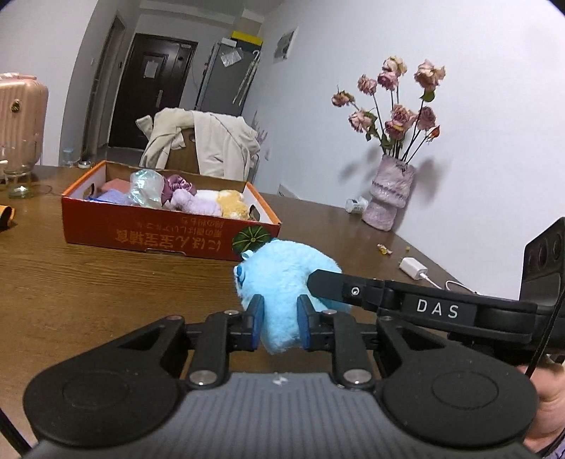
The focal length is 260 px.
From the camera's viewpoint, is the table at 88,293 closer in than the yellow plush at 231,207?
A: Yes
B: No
A
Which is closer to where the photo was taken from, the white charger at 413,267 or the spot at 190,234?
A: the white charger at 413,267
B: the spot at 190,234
B
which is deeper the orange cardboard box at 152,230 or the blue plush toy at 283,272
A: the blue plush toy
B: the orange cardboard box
B
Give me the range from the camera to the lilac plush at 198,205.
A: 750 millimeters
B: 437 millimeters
B
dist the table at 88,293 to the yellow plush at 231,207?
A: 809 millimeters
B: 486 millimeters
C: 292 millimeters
C
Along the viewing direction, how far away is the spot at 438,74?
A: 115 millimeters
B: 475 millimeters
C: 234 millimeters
B
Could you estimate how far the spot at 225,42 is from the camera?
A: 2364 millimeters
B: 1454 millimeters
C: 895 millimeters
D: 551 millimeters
A
